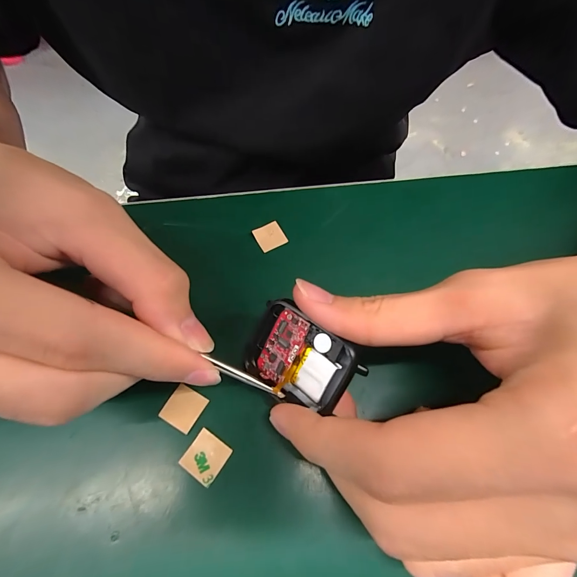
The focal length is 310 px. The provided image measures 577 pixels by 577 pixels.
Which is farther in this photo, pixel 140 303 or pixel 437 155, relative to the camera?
pixel 437 155

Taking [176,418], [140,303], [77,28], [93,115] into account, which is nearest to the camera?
[140,303]

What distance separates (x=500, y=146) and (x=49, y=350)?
1693 millimetres

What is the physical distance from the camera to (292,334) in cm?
12.5

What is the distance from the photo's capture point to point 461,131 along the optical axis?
53.55 inches

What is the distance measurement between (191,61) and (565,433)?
0.332m

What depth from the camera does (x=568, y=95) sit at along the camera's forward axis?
210 mm

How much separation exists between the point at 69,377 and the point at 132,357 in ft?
0.056

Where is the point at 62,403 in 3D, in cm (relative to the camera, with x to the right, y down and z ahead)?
(-6.6, 3.3, 9.0)

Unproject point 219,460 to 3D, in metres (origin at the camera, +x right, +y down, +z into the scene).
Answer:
(-0.027, 0.068, 0.121)

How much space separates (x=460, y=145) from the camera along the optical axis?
1336mm

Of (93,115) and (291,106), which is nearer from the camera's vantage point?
(291,106)

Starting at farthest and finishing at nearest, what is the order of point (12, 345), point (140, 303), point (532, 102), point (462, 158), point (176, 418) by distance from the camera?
1. point (532, 102)
2. point (462, 158)
3. point (176, 418)
4. point (140, 303)
5. point (12, 345)

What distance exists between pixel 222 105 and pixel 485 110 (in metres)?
1.645

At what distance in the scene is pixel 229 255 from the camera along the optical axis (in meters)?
0.164

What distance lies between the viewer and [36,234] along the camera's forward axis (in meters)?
0.100

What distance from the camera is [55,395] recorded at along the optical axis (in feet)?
0.290

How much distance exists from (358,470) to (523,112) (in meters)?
1.913

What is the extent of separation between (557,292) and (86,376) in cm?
14.5

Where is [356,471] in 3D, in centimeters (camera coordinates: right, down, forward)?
(1.8, 4.9, 8.3)

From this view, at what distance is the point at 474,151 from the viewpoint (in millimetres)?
1320

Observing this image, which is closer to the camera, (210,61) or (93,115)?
(210,61)

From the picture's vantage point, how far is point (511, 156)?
1.299 metres
